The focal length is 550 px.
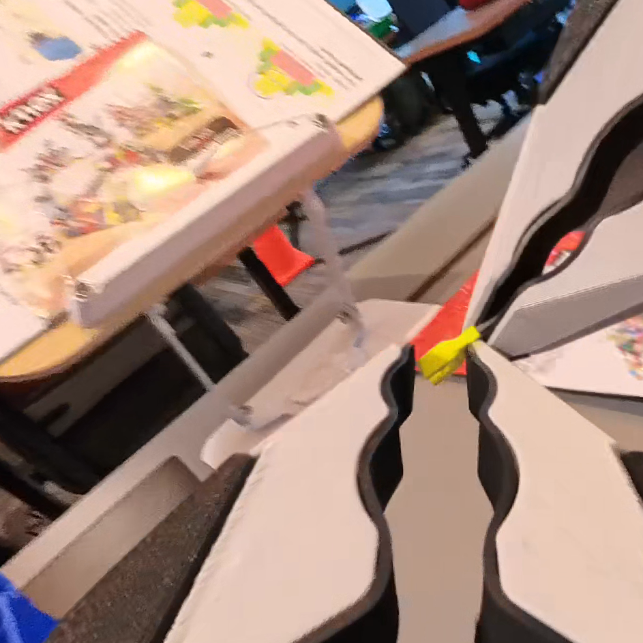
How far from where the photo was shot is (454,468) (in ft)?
1.051

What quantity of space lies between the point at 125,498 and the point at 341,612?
1.716ft

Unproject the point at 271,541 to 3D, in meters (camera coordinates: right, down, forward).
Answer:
(-0.007, 0.032, 0.078)

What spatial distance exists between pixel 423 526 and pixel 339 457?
23.1 centimetres

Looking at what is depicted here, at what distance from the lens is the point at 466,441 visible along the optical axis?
0.334 meters

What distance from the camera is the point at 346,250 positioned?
3426 millimetres

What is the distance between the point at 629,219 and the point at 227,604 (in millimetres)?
111

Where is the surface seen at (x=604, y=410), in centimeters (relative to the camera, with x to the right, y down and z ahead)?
(16.3, 5.0, 28.5)

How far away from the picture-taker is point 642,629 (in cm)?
5.4

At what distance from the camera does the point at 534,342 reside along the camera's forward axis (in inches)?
5.41

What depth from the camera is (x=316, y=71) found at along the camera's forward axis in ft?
1.506

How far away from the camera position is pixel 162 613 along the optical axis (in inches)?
2.76

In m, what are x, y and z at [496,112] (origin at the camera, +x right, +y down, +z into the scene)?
(1.173, -1.351, 3.664)

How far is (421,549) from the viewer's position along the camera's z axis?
0.937 ft

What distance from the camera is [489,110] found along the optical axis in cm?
373.9
